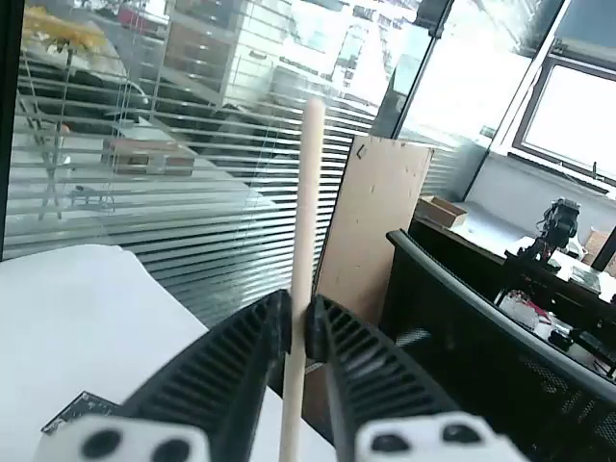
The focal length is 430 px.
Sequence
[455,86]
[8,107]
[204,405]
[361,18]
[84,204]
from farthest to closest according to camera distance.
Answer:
1. [455,86]
2. [361,18]
3. [84,204]
4. [8,107]
5. [204,405]

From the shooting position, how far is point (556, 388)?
0.488 metres

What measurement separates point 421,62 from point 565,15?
1.050m

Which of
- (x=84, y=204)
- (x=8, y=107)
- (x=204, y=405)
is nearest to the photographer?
(x=204, y=405)

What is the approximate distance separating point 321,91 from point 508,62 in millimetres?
1109

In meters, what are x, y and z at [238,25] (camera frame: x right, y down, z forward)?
(-0.146, -0.378, 0.800)

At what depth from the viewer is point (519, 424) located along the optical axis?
22.40 inches

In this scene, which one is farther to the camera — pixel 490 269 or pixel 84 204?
pixel 490 269

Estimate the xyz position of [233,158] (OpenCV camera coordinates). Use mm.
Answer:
(-179, -155, 918)

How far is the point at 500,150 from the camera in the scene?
2.013 meters

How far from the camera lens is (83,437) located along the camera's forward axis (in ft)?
0.242

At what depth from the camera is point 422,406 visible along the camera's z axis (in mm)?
86

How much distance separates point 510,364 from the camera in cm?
53.0

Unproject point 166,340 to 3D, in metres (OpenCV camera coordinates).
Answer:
(-0.193, 0.138, 0.552)

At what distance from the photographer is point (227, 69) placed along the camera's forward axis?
82.1 cm

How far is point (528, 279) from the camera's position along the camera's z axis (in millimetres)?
1142

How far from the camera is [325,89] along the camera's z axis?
1.027 m

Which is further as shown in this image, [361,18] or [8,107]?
[361,18]

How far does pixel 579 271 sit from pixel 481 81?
83.6 centimetres

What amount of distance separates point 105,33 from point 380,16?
66.0 cm

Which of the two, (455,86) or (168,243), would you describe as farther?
(455,86)

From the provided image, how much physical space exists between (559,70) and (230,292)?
5.795 ft

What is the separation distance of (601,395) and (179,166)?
2.421 feet
